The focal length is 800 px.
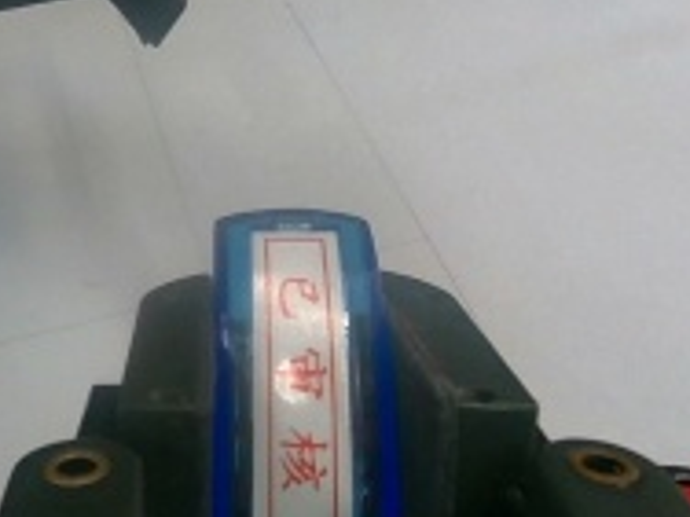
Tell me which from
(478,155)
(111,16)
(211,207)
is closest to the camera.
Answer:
(211,207)

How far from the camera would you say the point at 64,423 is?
10.93 inches

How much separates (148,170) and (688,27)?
287 millimetres

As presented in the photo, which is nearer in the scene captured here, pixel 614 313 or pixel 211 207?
pixel 614 313

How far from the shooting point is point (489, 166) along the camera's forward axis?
374mm

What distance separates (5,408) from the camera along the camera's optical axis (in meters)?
0.280

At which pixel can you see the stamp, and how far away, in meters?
[302, 460], 0.081 meters

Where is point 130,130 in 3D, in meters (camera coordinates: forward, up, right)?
(0.390, 0.064, -0.107)

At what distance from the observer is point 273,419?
82 millimetres

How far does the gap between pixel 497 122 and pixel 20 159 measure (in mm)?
230

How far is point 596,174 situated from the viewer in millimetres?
371

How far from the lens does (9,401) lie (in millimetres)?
283

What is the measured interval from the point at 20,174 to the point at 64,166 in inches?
0.84

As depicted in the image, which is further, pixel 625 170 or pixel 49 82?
pixel 49 82

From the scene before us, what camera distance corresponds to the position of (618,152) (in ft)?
1.251

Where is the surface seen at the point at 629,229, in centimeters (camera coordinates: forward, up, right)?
(34.9, 1.2, 11.4)

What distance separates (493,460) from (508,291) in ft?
0.833

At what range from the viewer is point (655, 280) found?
0.331 meters
